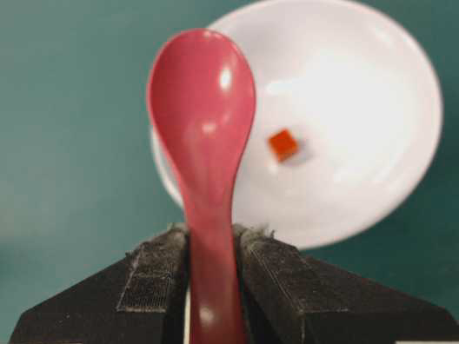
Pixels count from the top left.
Relative to the camera, the tiny red block at (282, 144) sits at a depth of 345 mm.
For the tiny red block at (282, 144), the width is 15 mm.
Relative to the camera, the white bowl at (363, 192) sits at a depth of 316 mm.
